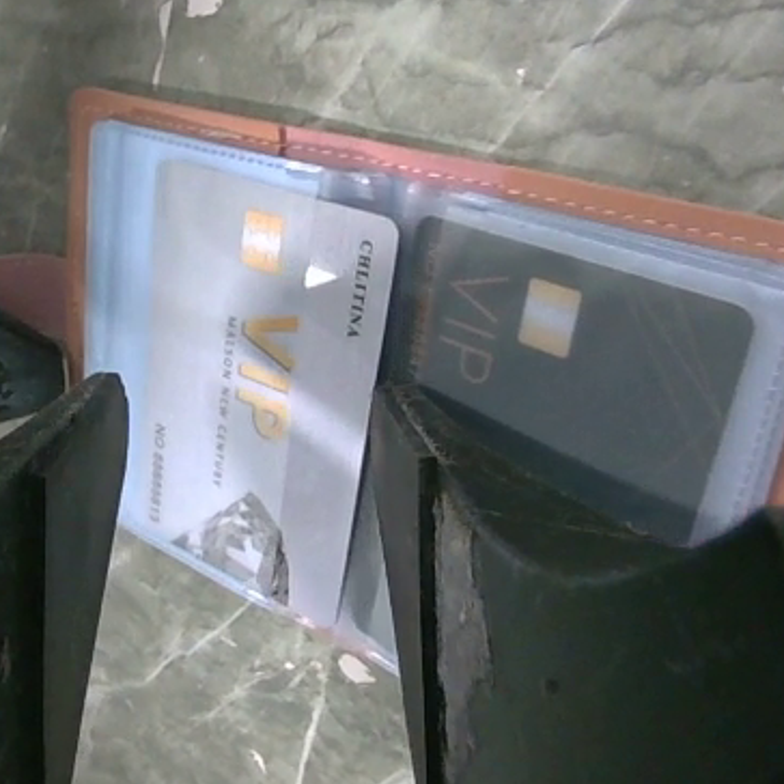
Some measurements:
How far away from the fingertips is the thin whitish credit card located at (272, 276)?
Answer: about 23 millimetres
